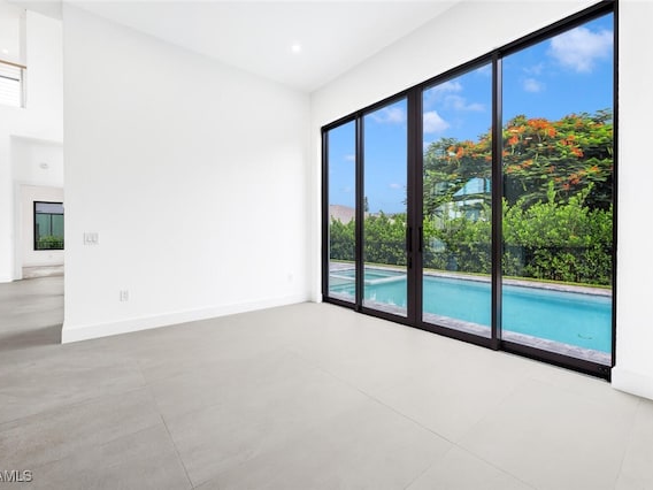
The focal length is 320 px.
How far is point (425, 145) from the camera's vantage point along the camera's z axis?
3651 mm

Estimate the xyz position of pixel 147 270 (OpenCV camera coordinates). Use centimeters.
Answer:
(-207, 30, 370)

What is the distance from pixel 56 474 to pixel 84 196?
2739mm

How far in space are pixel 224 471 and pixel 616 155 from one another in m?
3.15

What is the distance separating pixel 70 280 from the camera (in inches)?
127

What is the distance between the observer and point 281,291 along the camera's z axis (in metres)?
4.89

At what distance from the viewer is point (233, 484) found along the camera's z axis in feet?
4.60

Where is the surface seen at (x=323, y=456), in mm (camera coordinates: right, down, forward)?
(-16, 1036, 1587)

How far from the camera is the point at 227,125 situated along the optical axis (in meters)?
4.28

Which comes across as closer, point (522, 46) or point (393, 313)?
point (522, 46)

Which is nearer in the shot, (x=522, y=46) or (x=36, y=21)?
(x=522, y=46)

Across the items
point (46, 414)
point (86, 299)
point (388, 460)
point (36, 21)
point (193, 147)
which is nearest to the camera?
point (388, 460)

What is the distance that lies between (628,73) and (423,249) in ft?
6.93

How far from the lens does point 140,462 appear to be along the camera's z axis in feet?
5.01

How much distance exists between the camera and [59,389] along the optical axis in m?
2.23

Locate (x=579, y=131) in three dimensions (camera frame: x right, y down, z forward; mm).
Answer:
(2042, -913, 2647)

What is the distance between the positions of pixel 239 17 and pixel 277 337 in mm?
3397

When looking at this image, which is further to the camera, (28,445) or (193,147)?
(193,147)

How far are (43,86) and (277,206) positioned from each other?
648 cm

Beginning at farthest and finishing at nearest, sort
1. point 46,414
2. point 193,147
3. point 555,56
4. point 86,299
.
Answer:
1. point 193,147
2. point 86,299
3. point 555,56
4. point 46,414

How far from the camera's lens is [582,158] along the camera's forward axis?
8.59 ft

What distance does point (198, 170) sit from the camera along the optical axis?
159 inches

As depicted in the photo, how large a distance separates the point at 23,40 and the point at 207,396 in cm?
803
